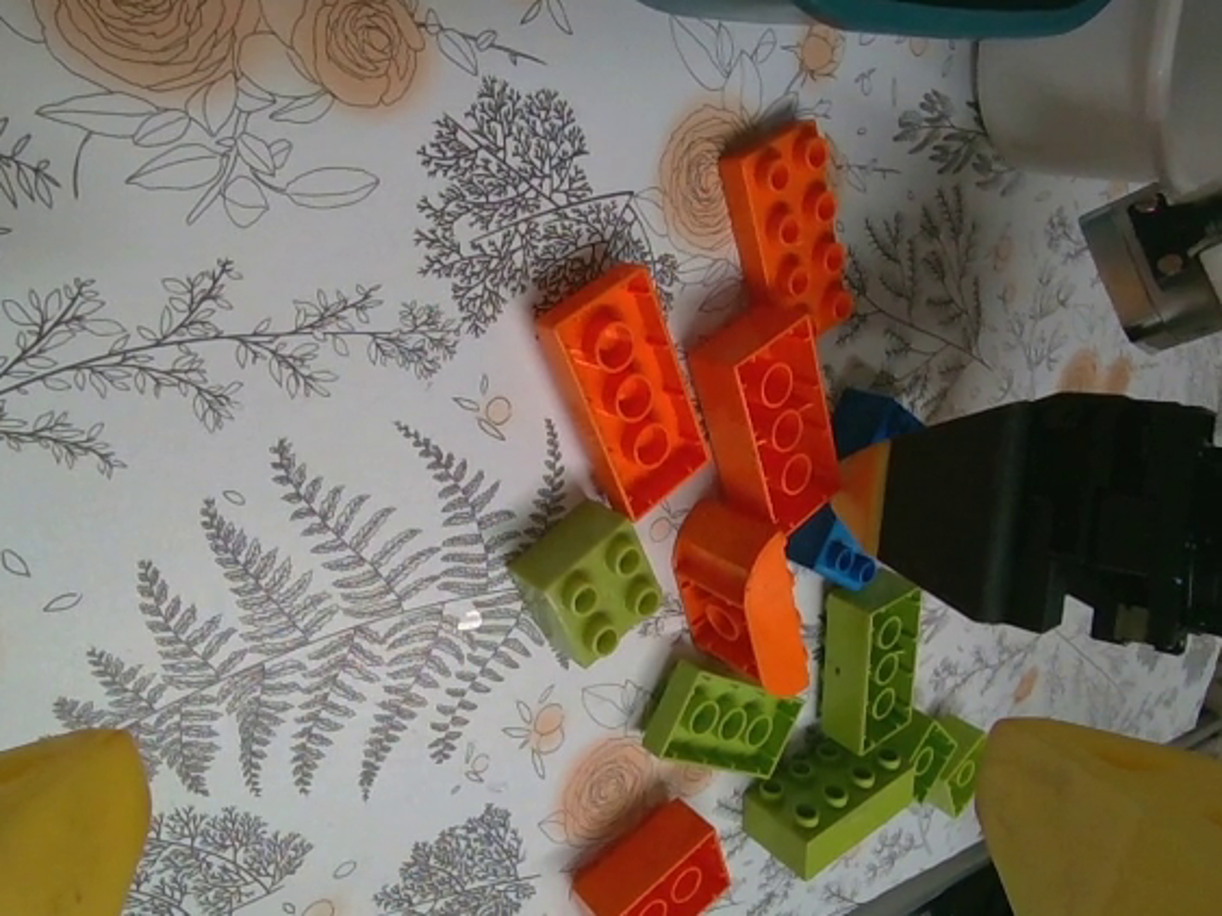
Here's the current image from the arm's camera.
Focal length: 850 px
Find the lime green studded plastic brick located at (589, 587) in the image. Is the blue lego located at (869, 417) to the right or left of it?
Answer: right
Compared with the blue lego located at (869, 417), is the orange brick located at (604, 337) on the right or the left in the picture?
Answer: left
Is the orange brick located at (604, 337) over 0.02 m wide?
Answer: yep
